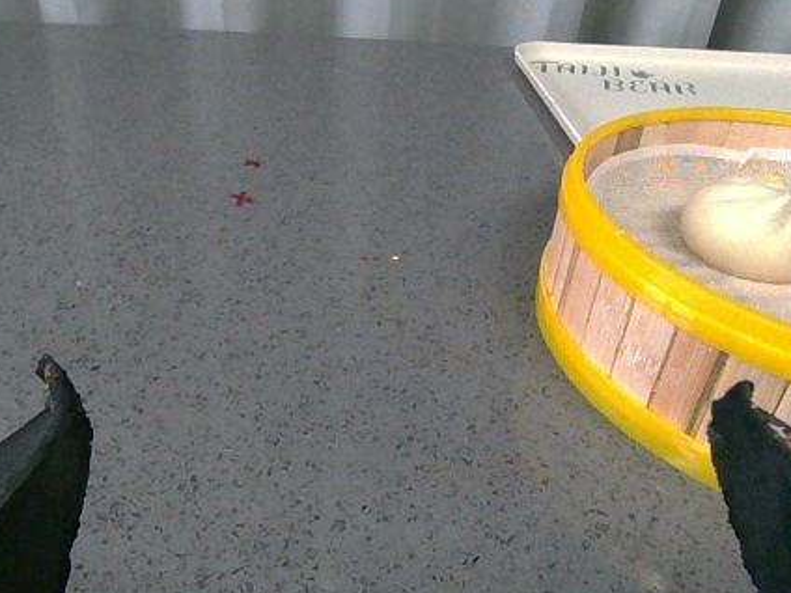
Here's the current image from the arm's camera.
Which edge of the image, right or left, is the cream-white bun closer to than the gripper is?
right
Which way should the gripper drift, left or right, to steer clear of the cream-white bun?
left
